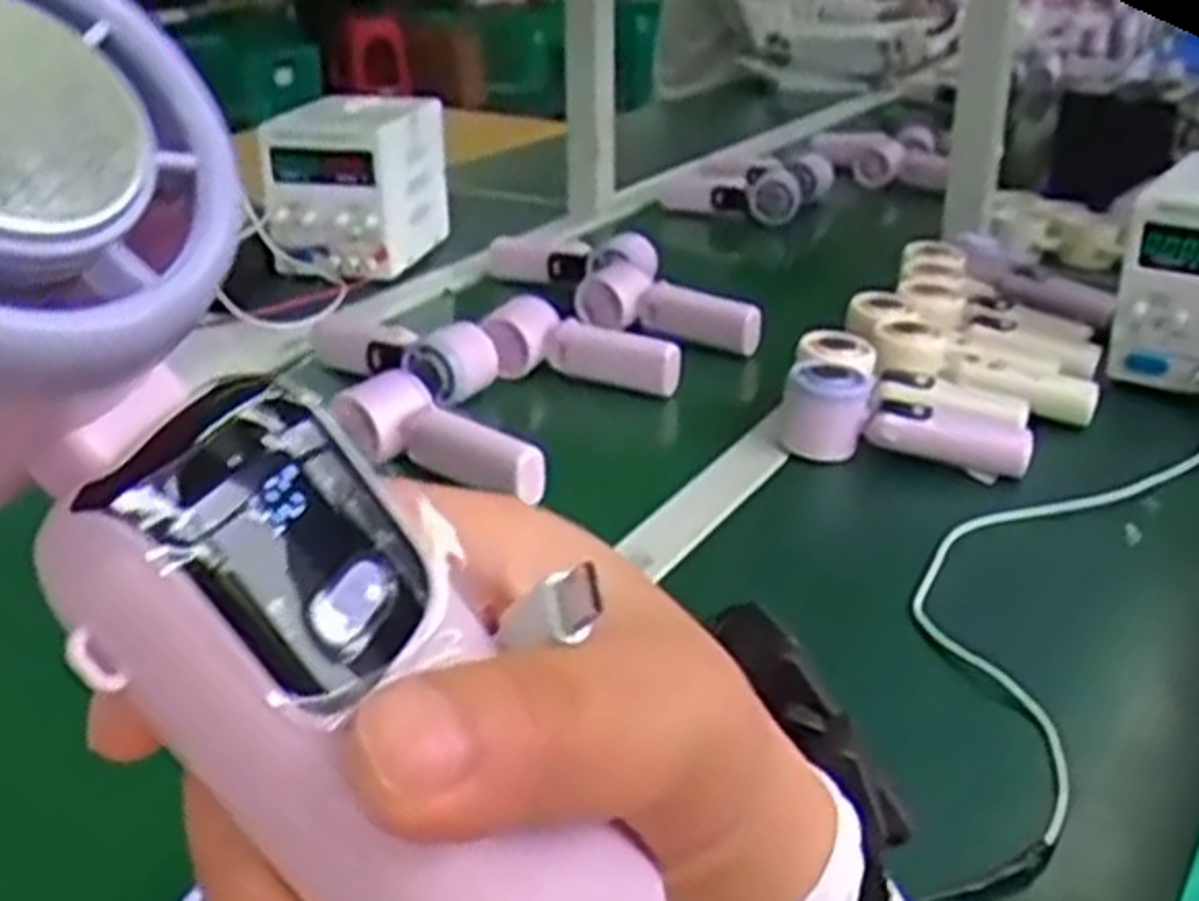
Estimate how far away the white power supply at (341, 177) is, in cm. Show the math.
Opposite edges: (262, 188), (447, 188)
Physical size ≈ 19.8 cm
Size in pixels = 447 - 262 = 185 px
Focal length ≈ 1240 px
Depth = focal length · physical size / size in pixels = 1240 · 19.8 / 185 = 132.7 cm
